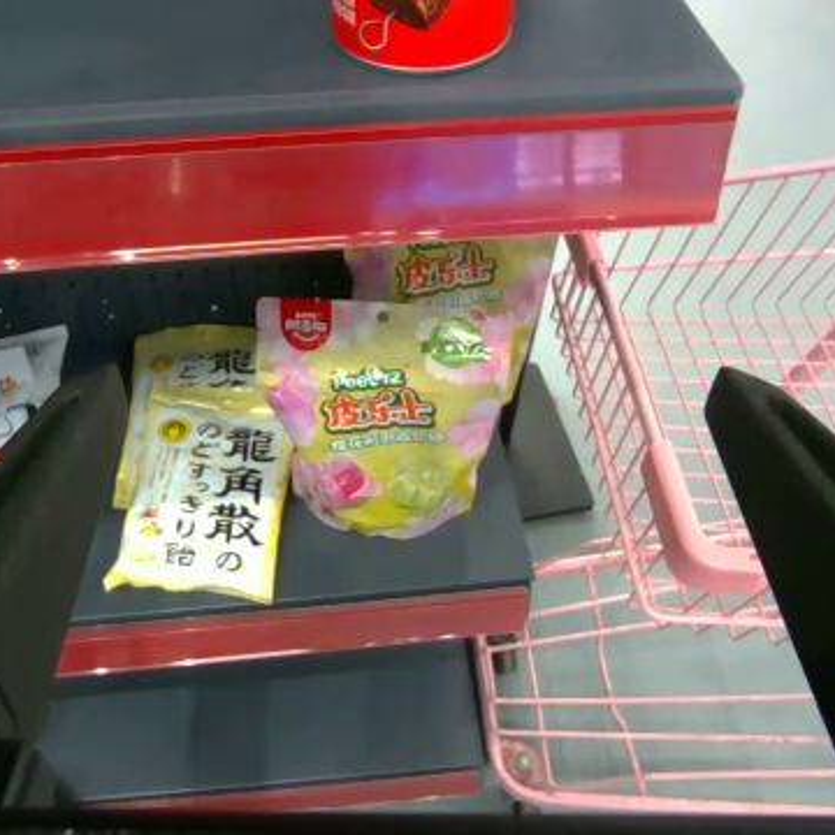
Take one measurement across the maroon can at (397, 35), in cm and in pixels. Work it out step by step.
Real span ≈ 6.2 cm
Edge pixels: (335, 35), (509, 35)
Span in pixels = 509 - 335 = 174 px
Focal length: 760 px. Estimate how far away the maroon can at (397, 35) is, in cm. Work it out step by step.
Depth = focal length × real span / span in pixels = 760 × 6.2 / 174 = 27.1 cm
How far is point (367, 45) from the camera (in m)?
0.26
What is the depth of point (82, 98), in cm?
25.4
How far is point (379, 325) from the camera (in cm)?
52.2
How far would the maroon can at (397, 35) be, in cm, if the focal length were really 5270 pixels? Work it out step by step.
Depth = focal length × real span / span in pixels = 5270 × 6.2 / 174 = 187.8 cm
